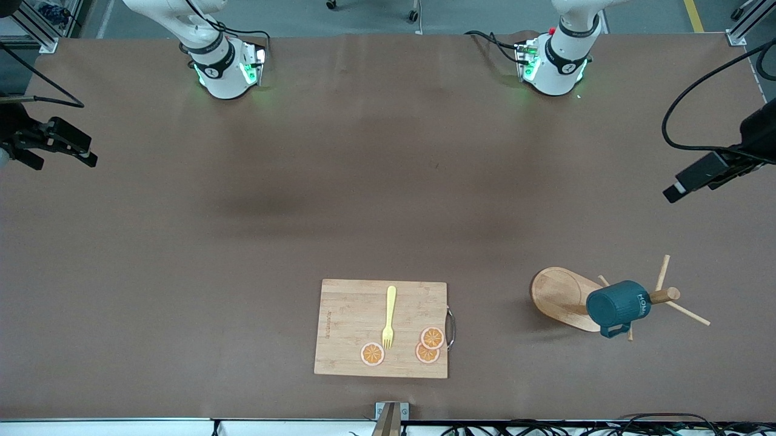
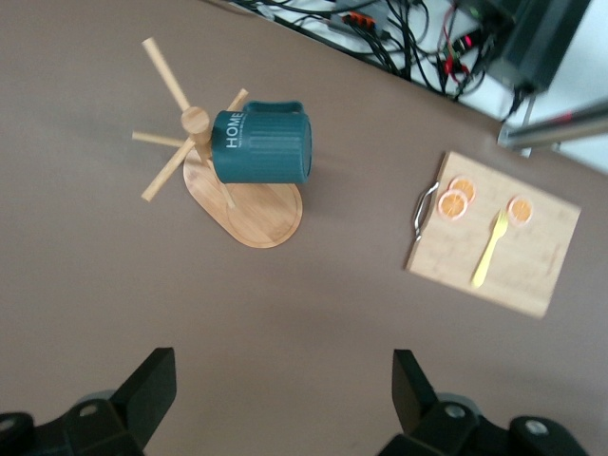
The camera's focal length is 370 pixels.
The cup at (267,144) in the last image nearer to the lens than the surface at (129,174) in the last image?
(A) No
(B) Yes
B

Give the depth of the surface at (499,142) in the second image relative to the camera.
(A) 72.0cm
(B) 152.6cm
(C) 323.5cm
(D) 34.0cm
A

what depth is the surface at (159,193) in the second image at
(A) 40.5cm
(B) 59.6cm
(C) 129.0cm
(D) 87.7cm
B

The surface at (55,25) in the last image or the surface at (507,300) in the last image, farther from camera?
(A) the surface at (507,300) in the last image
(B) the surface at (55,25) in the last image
A

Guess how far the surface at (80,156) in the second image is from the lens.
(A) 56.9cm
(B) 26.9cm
A

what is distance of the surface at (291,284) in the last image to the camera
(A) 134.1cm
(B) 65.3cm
B

